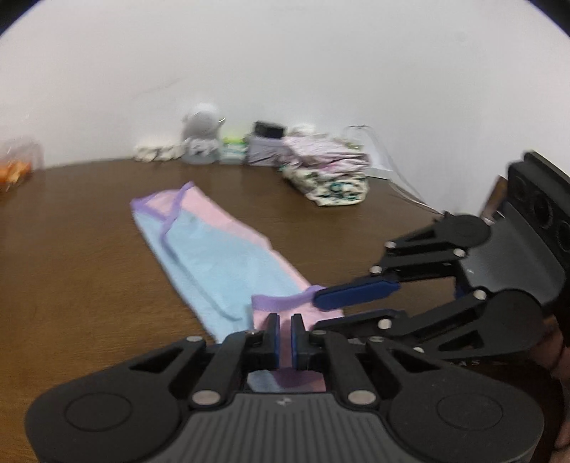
true distance point (445, 243) to point (302, 31) = 24.4in
true distance point (229, 180) to point (178, 109) = 9.3in
true distance point (349, 165) to point (341, 190) = 1.9in
point (445, 243) camera distance = 6.6in
